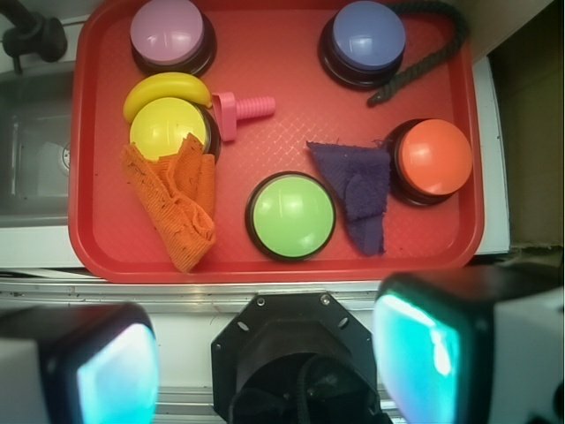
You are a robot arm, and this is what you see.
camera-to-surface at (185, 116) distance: 26.2 cm
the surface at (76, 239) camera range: 28.5 cm
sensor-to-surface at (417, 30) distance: 30.3 cm
